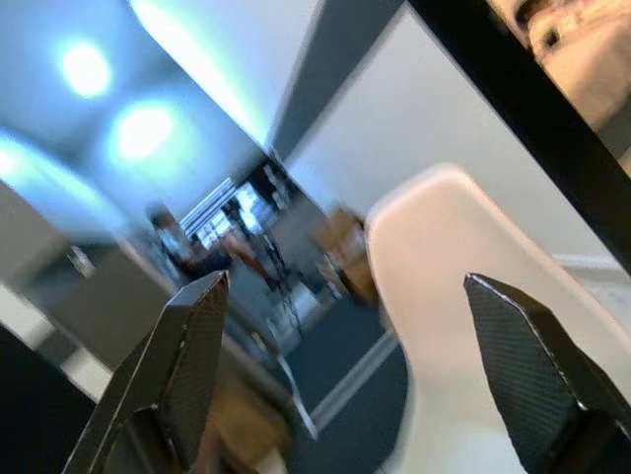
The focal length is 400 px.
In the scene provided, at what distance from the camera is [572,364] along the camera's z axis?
0.236 ft

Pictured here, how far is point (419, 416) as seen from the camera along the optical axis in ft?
2.686

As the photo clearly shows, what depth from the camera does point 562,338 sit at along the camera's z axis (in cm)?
7.8

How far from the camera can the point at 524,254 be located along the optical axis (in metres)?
0.624

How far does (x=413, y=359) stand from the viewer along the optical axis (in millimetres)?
845

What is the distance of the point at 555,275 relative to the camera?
23.37 inches

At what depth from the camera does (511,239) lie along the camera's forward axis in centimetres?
63.4

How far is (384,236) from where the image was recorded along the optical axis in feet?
2.733

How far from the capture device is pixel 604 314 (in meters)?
0.557
